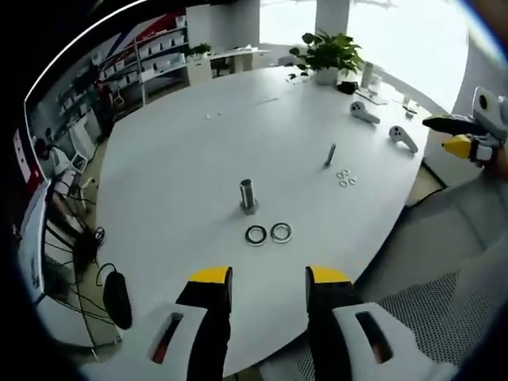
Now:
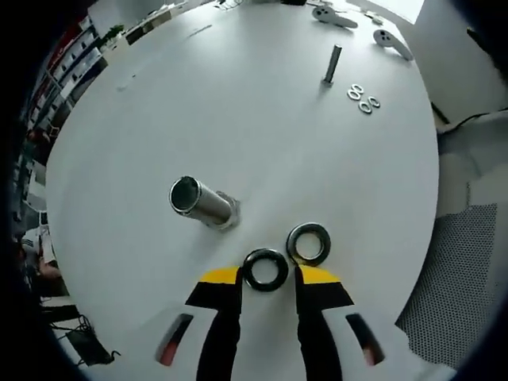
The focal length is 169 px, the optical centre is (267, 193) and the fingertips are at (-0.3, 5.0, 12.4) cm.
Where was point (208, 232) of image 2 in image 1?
[238, 212]
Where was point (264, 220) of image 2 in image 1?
[266, 215]
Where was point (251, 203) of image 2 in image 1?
[263, 207]
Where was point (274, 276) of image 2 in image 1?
[259, 239]
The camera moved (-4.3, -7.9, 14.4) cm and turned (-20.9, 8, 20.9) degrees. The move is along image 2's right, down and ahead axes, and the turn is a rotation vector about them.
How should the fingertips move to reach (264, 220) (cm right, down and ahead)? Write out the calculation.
Match in image 1: (266, 215)
Lens distortion: small
Corrected for the turn = (266, 215) rotated by (20.9, -8, -20.9) degrees = (239, 157)
Disparity in y = 157 - 220 = -63 px
Pixels from centre = 157 - 193 = -36 px
Depth = (focal length × move down - pixels from centre × move ahead) / disparity = (169 × (-7.9) - (-36) × 14.4) / (-63) = (-1335.1 - (-518.4)) / (-63) = -816.7 / (-63) = 13.0 cm
Right of the camera = (x - centre x) × depth / focal length = (264 - 267) × 13.0 / 169 = -0.2 cm
Down from the camera = (y - centre y) × depth / focal length = (220 - 193) × 13.0 / 169 = 2.1 cm
From the fingertips = (right, down, depth) - fingertips = (-0.2, 2.1, 13.0) - (-0.3, 5.0, 12.4) = (0.1, -2.9, 0.6) cm
Between the fingers? no
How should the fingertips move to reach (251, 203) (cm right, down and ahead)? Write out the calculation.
Match in image 1: (263, 207)
Lens distortion: small
Corrected for the turn = (263, 207) rotated by (20.9, -8, -20.9) degrees = (233, 150)
Disparity in y = 150 - 203 = -53 px
Pixels from centre = 150 - 193 = -43 px
Depth = (focal length × move down - pixels from centre × move ahead) / disparity = (169 × (-7.9) - (-43) × 14.4) / (-53) = (-1335.1 - (-619.2)) / (-53) = -715.9 / (-53) = 13.5 cm
Right of the camera = (x - centre x) × depth / focal length = (251 - 267) × 13.5 / 169 = -1.3 cm
Down from the camera = (y - centre y) × depth / focal length = (203 - 193) × 13.5 / 169 = 0.8 cm
From the fingertips = (right, down, depth) - fingertips = (-1.3, 0.8, 13.5) - (-0.3, 5.0, 12.4) = (-1.0, -4.2, 1.1) cm
Between the fingers? no
